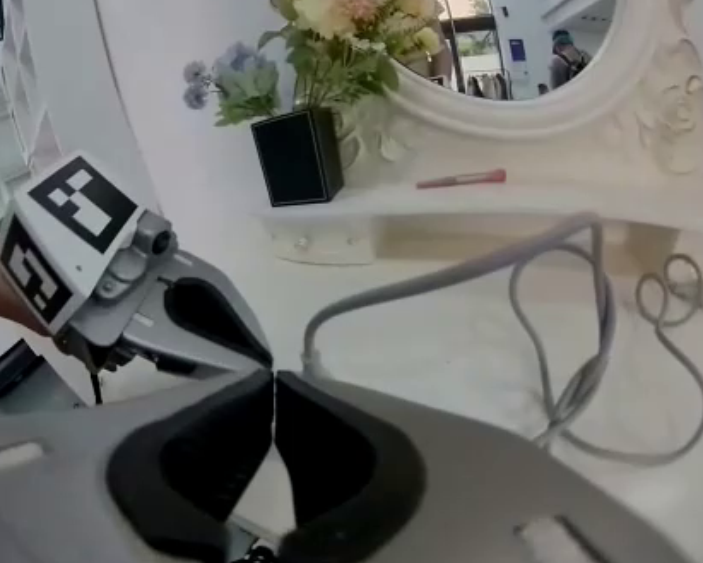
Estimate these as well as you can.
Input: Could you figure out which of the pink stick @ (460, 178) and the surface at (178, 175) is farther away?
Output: the surface at (178, 175)
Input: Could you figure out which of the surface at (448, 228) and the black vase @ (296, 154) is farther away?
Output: the surface at (448, 228)
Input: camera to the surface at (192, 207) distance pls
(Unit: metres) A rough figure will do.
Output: about 0.67 metres
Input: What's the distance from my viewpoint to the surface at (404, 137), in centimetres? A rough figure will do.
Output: about 35 centimetres
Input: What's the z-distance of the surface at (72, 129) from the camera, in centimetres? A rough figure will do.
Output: about 39 centimetres
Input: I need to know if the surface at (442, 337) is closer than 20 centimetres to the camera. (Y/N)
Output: N
